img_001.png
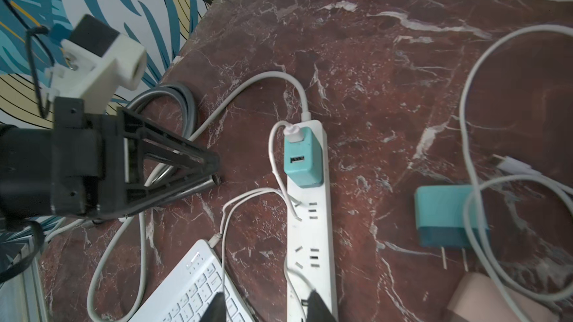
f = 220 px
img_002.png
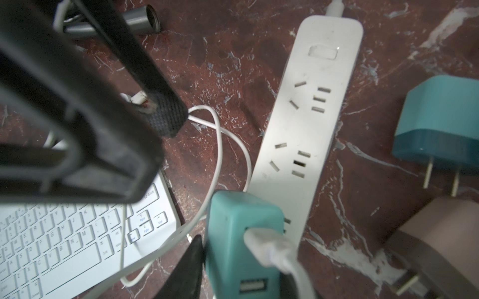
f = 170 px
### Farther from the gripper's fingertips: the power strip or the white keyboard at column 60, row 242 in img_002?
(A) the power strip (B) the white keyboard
(B)

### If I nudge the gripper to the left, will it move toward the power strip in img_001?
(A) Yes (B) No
(B)

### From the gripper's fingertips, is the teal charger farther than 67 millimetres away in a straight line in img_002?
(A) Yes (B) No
(B)

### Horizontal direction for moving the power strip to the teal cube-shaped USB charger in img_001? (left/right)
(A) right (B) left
(A)

